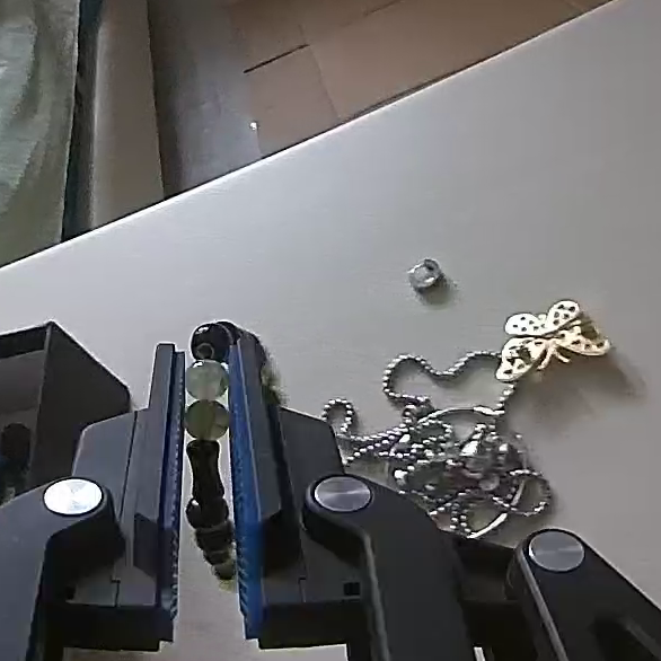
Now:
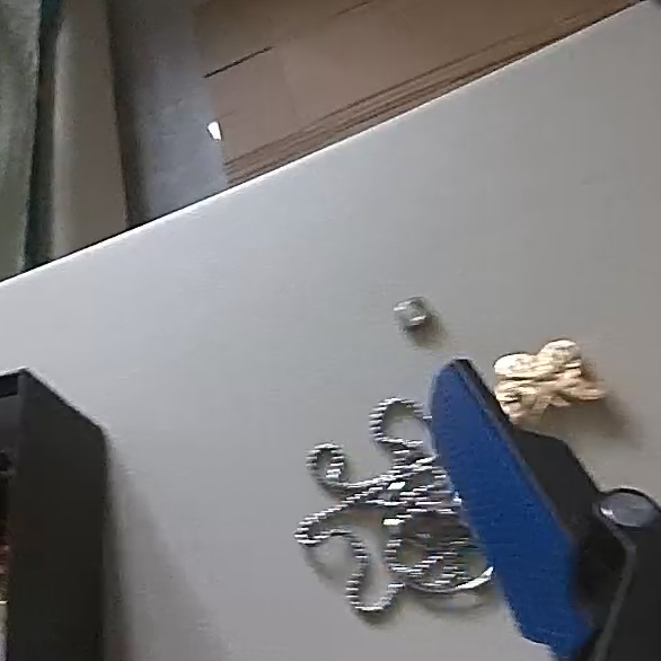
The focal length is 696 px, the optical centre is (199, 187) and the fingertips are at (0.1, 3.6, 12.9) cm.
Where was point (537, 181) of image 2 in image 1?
[545, 150]
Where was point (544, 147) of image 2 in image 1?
[553, 119]
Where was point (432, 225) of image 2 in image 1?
[444, 192]
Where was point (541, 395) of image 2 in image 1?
[546, 352]
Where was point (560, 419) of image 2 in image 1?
[564, 374]
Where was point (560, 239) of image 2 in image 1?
[566, 205]
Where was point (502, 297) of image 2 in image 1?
[509, 258]
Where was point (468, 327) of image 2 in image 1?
[478, 288]
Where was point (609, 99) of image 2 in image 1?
[622, 77]
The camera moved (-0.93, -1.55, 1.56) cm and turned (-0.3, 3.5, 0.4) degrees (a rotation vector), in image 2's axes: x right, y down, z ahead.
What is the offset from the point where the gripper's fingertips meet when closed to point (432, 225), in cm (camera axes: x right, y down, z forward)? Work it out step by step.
Match in image 1: (444, 192)
Lens distortion: small
With the camera's turn undone = (444, 192) rotated by (0.3, -3.5, -0.4) degrees = (397, 187)
Shift in y = 187 - 225 = -38 px
Pixels from centre = 187 - 187 = 0 px
Depth = (focal length * move down - pixels from centre * move ahead) / shift = (696 * (-1.55) - 0 * 1.56) / (-38) = (-1078.8 - 0) / (-38) = -1078.8 / (-38) = 28.4 cm
Right of the camera ~ 9.9 cm
Down from the camera ~ 1.6 cm
Offset = (right, down, depth) - fingertips = (9.9, 1.6, 28.4) - (0.1, 3.6, 12.9) = (9.8, -2.0, 15.5) cm
Would the fingertips close on that exact spot? no
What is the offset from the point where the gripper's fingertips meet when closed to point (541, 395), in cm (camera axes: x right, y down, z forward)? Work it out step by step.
Match in image 1: (546, 352)
Lens distortion: too large to triangulate
Depth by eye ~ 21.1 cm
Right of the camera ~ 11.8 cm
Down from the camera ~ 7.2 cm
Offset = (right, down, depth) - fingertips = (11.8, 7.2, 21.1) - (0.1, 3.6, 12.9) = (11.7, 3.6, 8.2) cm
Would the fingertips close on that exact spot? no
